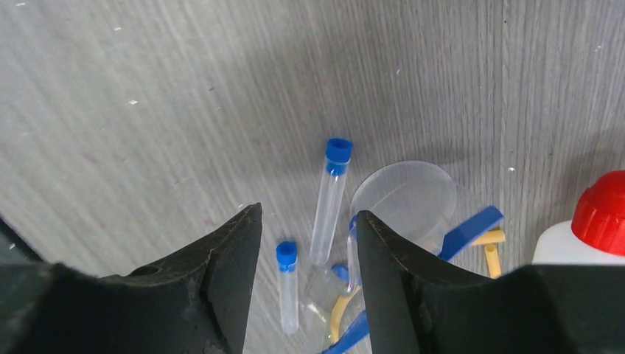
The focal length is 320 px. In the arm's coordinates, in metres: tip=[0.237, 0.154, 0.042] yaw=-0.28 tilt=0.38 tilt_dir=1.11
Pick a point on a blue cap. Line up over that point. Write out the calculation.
Blue cap: at (287, 247)
Where the gripper would land: (304, 178)
Gap right in the image ≈ -0.011 m
Gap up in the image ≈ -0.048 m
Image right, in the arm's axes = (cos(yaw), sin(yaw)) = (cos(-0.28), sin(-0.28)) = (0.961, -0.276)
Image up, in the arm's axes = (-sin(yaw), cos(yaw)) = (0.276, 0.961)
Move = gap right * image right + gap up * image up = -0.011 * (0.961, -0.276) + (-0.048) * (0.276, 0.961) = (-0.024, -0.043) m
New position = tip + move = (0.237, 0.154) + (-0.024, -0.043) = (0.213, 0.111) m
Length of the move = sqrt((-0.024)^2 + (-0.043)^2) = 0.049 m
Lined up before moving (within 0.02 m)? 0.049 >= 0.02, so no
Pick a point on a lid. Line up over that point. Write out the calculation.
Lid: at (598, 226)
Where the gripper would land: (304, 178)
Gap right in the image ≈ 0.147 m
Gap up in the image ≈ -0.012 m
Image right, in the arm's axes = (cos(yaw), sin(yaw)) = (cos(-0.28), sin(-0.28)) = (0.961, -0.276)
Image up, in the arm's axes = (-sin(yaw), cos(yaw)) = (0.276, 0.961)
Move = gap right * image right + gap up * image up = 0.147 * (0.961, -0.276) + (-0.012) * (0.276, 0.961) = (0.138, -0.052) m
New position = tip + move = (0.237, 0.154) + (0.138, -0.052) = (0.375, 0.102) m
Length of the move = sqrt(0.138^2 + (-0.052)^2) = 0.147 m
Lined up before moving (within 0.02 m)? 0.147 >= 0.02, so no
